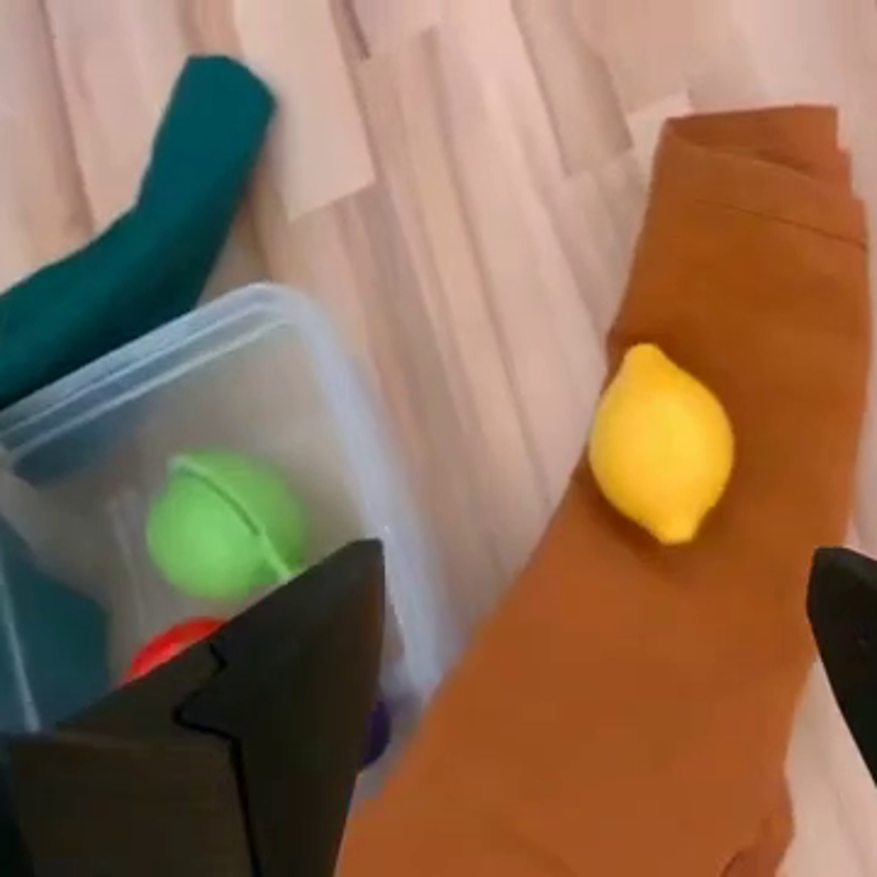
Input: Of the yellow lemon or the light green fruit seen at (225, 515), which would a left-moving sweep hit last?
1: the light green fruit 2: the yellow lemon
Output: 1
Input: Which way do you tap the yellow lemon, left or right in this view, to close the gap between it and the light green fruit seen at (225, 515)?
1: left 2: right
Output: 1
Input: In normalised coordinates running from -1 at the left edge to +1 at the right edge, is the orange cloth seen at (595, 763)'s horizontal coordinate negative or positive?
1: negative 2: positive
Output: 2
